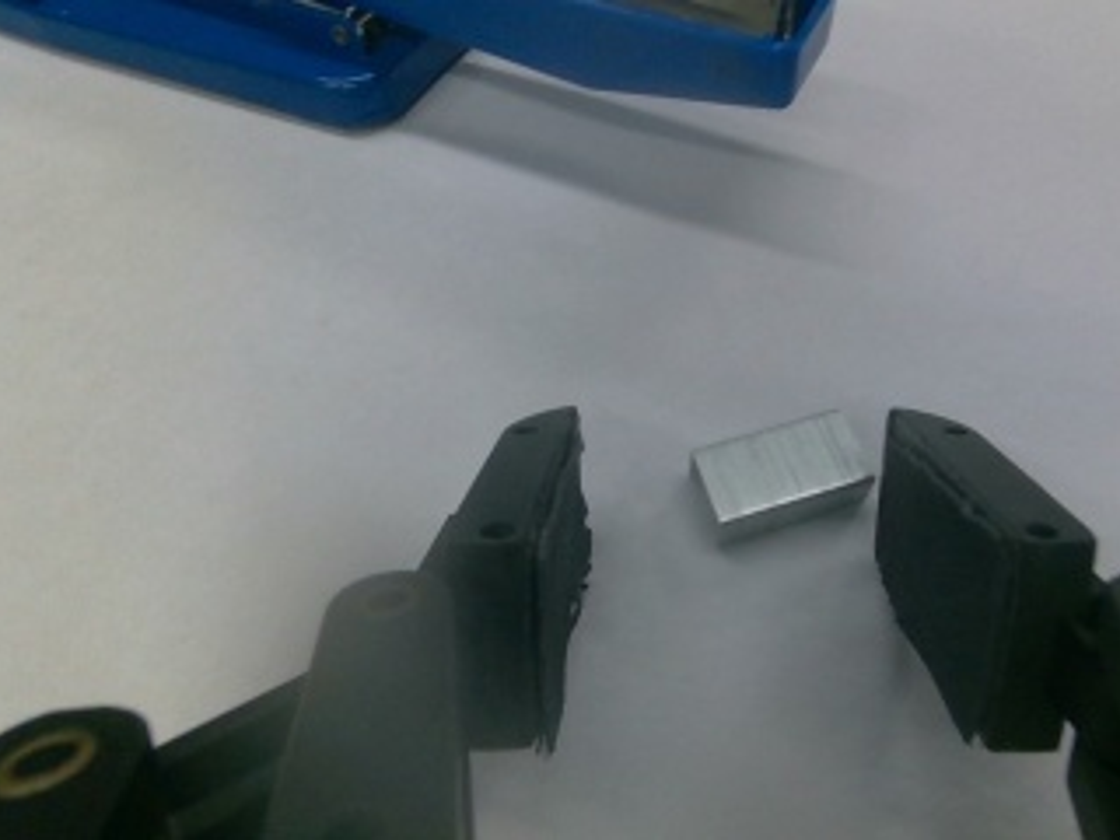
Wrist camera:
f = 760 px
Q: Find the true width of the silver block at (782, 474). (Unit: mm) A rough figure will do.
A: 14
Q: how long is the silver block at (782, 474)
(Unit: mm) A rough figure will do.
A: 23
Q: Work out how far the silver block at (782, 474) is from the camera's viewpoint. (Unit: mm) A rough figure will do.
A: 110
